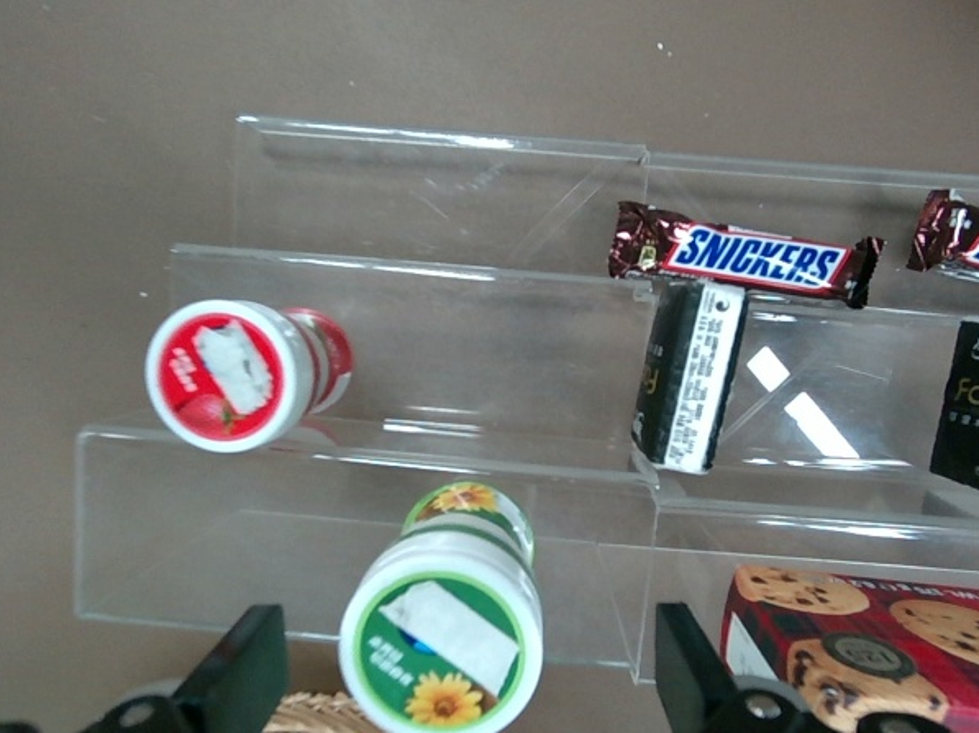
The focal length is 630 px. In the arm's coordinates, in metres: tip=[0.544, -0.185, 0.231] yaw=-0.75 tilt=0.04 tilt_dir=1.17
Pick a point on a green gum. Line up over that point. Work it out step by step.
Green gum: at (441, 638)
Going straight down, the gripper lands at: (475, 597)
Error right in the image ~ -0.009 m
Error up in the image ~ -0.011 m
Image right, in the arm's axes = (cos(yaw), sin(yaw)) = (cos(-0.75), sin(-0.75)) = (0.732, -0.682)
Image up, in the arm's axes = (-sin(yaw), cos(yaw)) = (0.682, 0.732)
Move = error right * image right + error up * image up = -0.009 * (0.732, -0.682) + (-0.011) * (0.682, 0.732) = (-0.014, -0.002) m
New position = tip + move = (0.544, -0.185) + (-0.014, -0.002) = (0.530, -0.187) m
Length of the move = sqrt((-0.014)**2 + (-0.002)**2) = 0.014 m
Lined up to begin with (within 0.02 m)? 0.014 < 0.02, so yes
